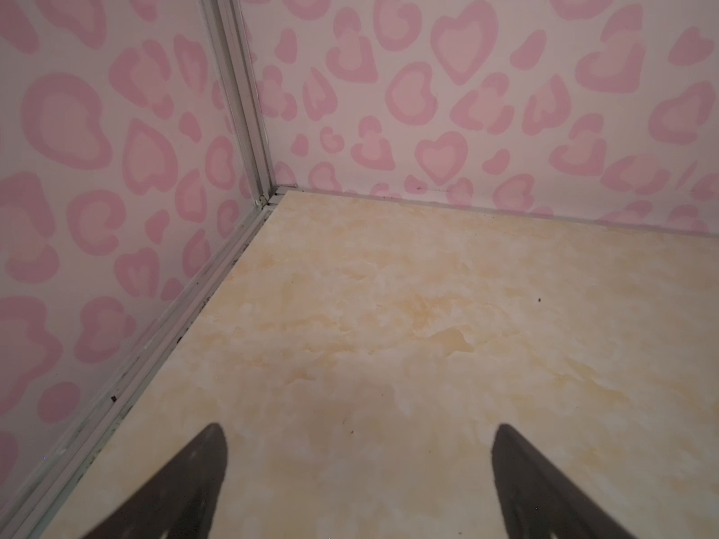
How much distance separates the camera from point (54, 351)? Use millimeters. Answer in a sentence.

It's 265 millimeters away.

How far away from the viewer does point (106, 376) sit? Use millimeters. Tell me briefly.

316 millimeters from the camera.

distance camera point (283, 398)
Use millimeters. Answer in a sentence.

The camera is 258 millimeters from point (283, 398).

Camera distance of point (472, 105)? Use millimeters. Answer in a sentence.

I'd estimate 396 millimeters.

what's the real distance point (123, 83) to point (51, 340)
Use millimeters. Tell me briefly.

Looks like 235 millimeters.

Would you say point (123, 83) lies more than 200 millimeters from where the camera is?

Yep.

